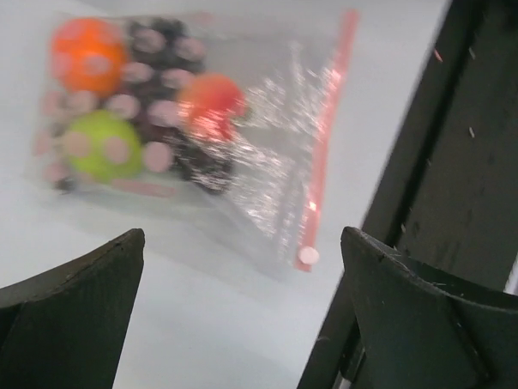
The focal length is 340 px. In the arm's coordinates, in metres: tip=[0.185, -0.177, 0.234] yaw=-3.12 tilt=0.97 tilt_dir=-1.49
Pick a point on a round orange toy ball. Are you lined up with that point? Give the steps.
Round orange toy ball: pixel (90, 57)
Spot straight below the gripper: (265, 230)
Offset right in the image ≈ -0.163 m
Offset up in the image ≈ 0.171 m
Image right, in the arm's axes = (cos(yaw), sin(yaw)) = (cos(-3.12), sin(-3.12)) = (-1.000, -0.022)
Image up, in the arm's axes = (-sin(yaw), cos(yaw)) = (0.022, -1.000)
Move = offset right * image right + offset up * image up = -0.163 * (-1.000, -0.022) + 0.171 * (0.022, -1.000) = (0.167, -0.167) m
Target = tip + move = (0.185, -0.177) + (0.167, -0.167) = (0.352, -0.344) m
Length of the move = sqrt(0.167^2 + (-0.167)^2) = 0.236 m
Lined up (within 0.02 m)? 0.236 >= 0.02, so no
